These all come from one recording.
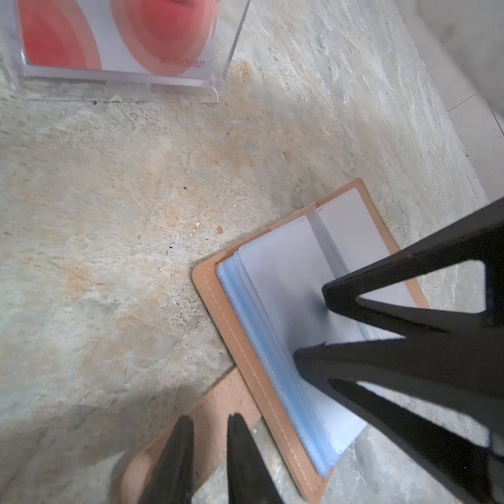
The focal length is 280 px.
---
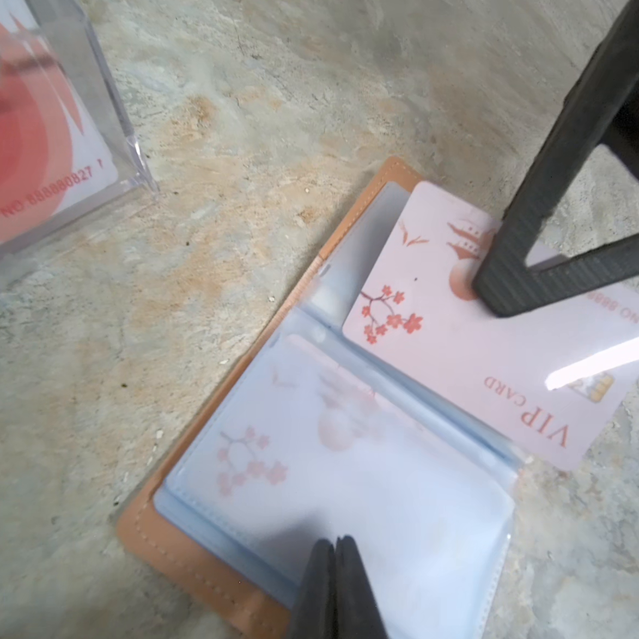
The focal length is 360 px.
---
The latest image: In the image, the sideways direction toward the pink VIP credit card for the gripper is right.
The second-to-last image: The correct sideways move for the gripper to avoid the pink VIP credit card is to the right.
